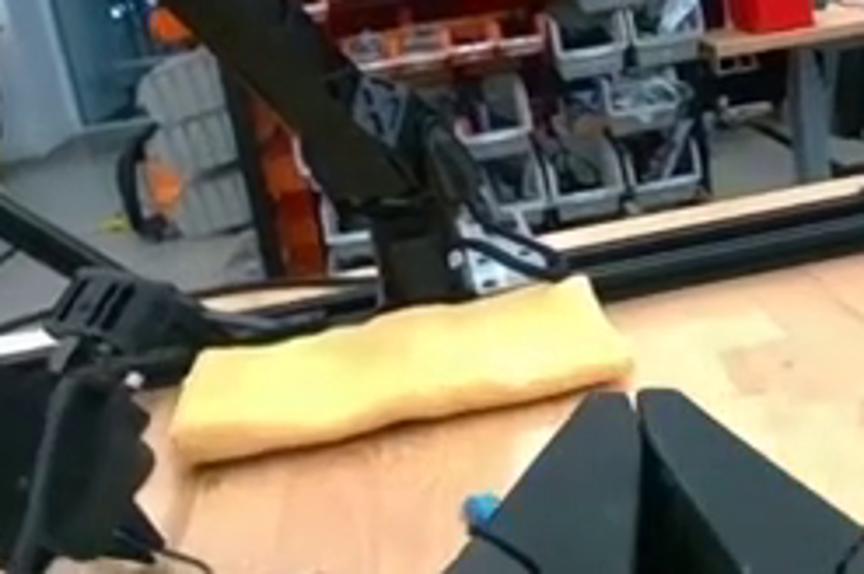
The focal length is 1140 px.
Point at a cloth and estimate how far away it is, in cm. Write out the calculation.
Pixel: (526, 344)
Edge pixels: (172, 418), (610, 325)
Apparent size = sqrt((610 - 172)**2 + (418 - 325)**2) = 448 px
Actual size ~ 24.4 cm
Depth = focal length * actual size / apparent size = 1140 * 24.4 / 448 = 62.1 cm
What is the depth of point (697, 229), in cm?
80.8
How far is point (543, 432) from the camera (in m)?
0.575
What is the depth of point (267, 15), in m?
0.586
